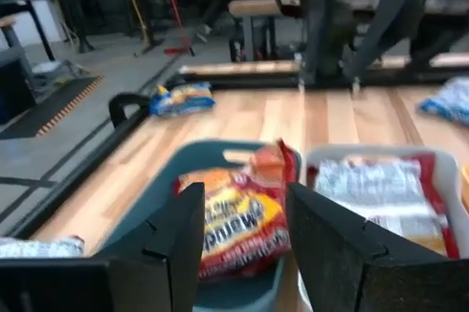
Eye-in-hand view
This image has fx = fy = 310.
how far forward must the claw go to be level with the white bin @ (468,238)
Report lengths in inches. Estimated 4.6 in.
In the end effector frame, what up/down move lines me up with the white bin @ (468,238) in inches? About 4.2 in down.
Is the gripper more to the left than the white bin @ (468,238) is? Yes or no? Yes
